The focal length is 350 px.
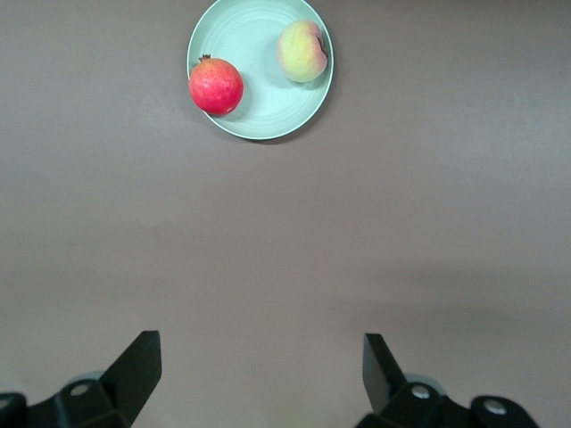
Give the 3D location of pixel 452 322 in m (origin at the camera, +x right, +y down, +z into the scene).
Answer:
(0.280, 0.182, 0.583)

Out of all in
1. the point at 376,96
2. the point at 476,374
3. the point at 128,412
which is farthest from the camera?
the point at 476,374

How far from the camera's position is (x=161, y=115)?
1.879ft

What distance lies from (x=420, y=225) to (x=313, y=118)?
0.811ft

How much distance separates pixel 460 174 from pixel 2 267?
0.821 m

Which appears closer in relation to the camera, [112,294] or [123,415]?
[123,415]

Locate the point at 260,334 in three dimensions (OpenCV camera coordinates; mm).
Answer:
(-49, 212, 611)

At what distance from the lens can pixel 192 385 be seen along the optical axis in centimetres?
63.4

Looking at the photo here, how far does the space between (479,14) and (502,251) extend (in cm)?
37.3

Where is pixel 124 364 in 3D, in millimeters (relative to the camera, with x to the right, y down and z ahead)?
(-58, 53, 121)

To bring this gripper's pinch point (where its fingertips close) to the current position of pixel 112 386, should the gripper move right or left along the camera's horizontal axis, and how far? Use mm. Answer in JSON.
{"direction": "left", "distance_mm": 47}

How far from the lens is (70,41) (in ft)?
1.857

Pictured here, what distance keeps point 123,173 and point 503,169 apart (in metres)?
0.627

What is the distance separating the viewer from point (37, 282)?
62.7 cm

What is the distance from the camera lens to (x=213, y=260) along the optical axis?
1.964 feet

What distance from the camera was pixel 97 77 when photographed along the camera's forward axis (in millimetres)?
571

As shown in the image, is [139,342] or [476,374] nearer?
[139,342]

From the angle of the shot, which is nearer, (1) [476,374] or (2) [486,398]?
(2) [486,398]

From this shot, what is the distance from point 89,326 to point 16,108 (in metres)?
0.405

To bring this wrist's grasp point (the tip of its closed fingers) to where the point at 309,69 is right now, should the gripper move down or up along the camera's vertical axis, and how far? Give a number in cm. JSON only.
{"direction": "up", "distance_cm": 26.6}

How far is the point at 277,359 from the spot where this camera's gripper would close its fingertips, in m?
0.493

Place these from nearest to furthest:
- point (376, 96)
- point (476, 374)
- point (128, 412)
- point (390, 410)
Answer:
point (390, 410)
point (128, 412)
point (376, 96)
point (476, 374)

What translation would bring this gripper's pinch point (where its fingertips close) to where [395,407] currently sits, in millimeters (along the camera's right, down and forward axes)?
(42, -5, -65)

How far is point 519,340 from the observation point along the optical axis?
22.80 inches

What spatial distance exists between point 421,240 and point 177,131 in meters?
0.443

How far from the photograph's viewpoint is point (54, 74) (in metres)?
0.575

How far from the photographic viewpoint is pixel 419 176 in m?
0.555
